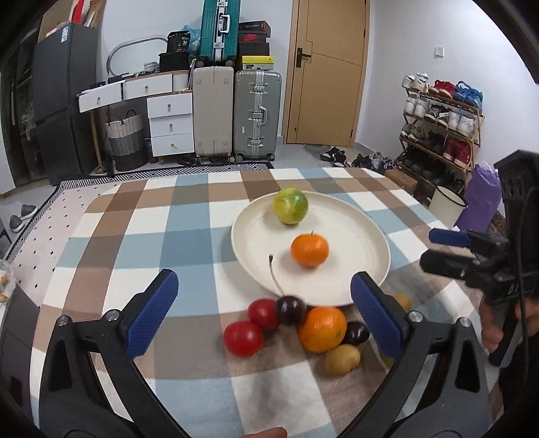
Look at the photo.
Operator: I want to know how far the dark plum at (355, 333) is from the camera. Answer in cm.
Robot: about 18.4 centimetres
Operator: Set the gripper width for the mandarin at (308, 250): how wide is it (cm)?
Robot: about 5.2 centimetres
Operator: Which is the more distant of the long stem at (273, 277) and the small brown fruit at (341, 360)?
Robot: the long stem
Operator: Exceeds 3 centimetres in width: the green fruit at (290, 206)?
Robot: yes
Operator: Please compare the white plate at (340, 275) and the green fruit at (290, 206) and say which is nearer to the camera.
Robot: the white plate
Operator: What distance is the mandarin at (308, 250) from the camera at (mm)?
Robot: about 268 millimetres
